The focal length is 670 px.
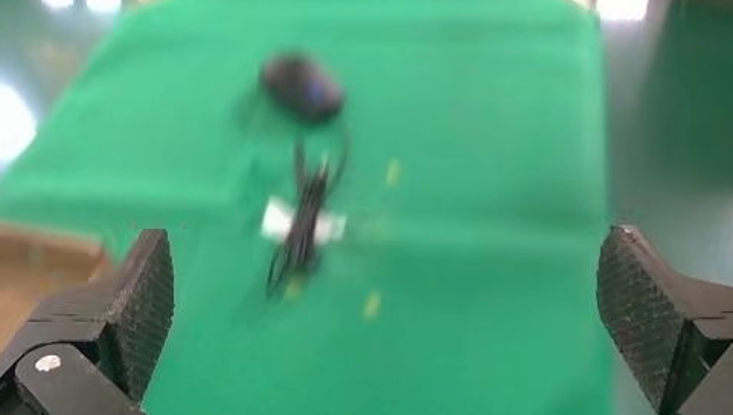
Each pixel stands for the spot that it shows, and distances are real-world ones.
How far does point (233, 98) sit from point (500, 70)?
0.917 ft

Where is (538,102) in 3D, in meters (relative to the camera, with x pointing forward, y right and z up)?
(0.648, 0.166, 0.101)

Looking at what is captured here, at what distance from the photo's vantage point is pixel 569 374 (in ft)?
1.489

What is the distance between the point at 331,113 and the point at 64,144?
0.912 feet

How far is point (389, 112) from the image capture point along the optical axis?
0.664 metres

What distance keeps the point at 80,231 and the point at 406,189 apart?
0.297 m

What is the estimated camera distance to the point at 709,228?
1.546 meters

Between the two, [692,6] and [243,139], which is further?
[692,6]

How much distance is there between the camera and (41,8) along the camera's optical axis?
2639 mm

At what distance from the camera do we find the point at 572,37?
27.95 inches

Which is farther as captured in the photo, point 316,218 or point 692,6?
point 692,6

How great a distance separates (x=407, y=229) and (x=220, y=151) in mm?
214

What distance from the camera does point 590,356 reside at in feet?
1.512

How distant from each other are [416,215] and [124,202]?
274mm

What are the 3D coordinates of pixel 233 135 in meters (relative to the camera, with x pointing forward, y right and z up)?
(0.664, -0.134, 0.073)

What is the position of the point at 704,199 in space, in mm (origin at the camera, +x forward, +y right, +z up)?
(1596, 802, 20)

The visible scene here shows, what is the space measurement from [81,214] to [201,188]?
114 millimetres

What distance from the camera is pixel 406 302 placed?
507 mm

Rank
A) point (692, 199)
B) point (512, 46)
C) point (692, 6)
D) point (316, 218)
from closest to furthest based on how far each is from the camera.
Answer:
1. point (316, 218)
2. point (512, 46)
3. point (692, 199)
4. point (692, 6)

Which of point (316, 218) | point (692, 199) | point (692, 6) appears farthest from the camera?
point (692, 6)

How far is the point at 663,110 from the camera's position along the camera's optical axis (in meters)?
1.793

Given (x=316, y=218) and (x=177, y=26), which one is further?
(x=177, y=26)

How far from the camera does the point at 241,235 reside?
1.879 ft
